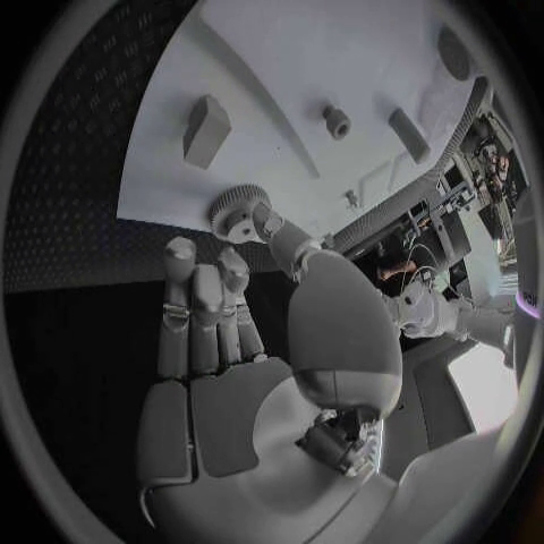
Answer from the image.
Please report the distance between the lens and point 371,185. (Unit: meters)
Roughly 0.179 meters from the viewpoint.
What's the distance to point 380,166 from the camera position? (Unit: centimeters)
Its depth is about 15.3 centimeters.
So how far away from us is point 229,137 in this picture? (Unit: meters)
It's roughly 0.076 meters from the lens.
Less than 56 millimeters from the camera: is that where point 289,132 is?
No
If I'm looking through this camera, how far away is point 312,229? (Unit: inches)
10.4 inches from the camera.
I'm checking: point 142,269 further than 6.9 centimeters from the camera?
Yes
